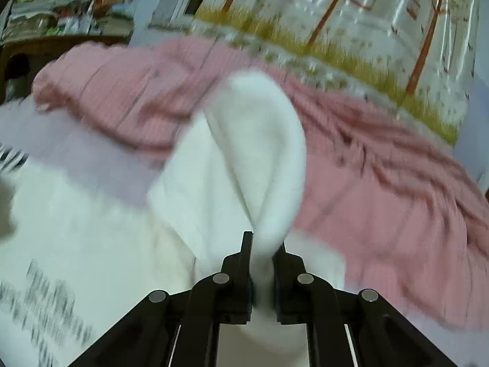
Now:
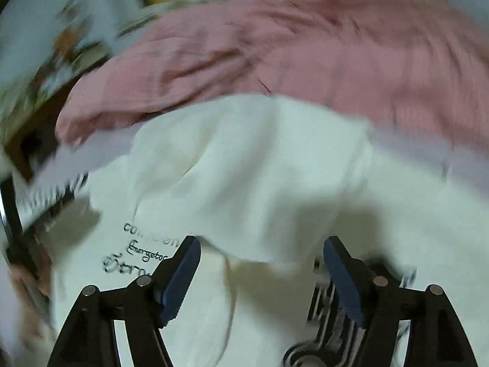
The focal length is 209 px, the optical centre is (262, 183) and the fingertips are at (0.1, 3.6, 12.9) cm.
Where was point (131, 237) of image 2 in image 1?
[33, 283]
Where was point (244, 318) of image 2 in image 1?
out of view
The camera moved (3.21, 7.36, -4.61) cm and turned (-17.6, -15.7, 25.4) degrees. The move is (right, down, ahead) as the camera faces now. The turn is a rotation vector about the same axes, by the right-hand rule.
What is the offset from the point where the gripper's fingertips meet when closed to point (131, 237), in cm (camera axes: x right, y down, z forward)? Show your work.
In image 1: (33, 283)
Lens distortion: too large to triangulate
Depth ~ 22.4 cm
Right of the camera ~ -16.9 cm
Down from the camera ~ 7.1 cm
Offset = (right, down, depth) - fingertips = (-16.9, 7.1, 22.4) - (0.1, 3.6, 12.9) = (-17.0, 3.5, 9.5) cm
Is that point where the fingertips would close? no
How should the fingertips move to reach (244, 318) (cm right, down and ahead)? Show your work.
In image 1: out of view, so can't triangulate
Depth ~ 15.7 cm
Right of the camera ~ -1.6 cm
Down from the camera ~ 12.1 cm
Offset = (right, down, depth) - fingertips = (-1.6, 12.1, 15.7) - (0.1, 3.6, 12.9) = (-1.7, 8.5, 2.8) cm
Is that point where the fingertips would close? no
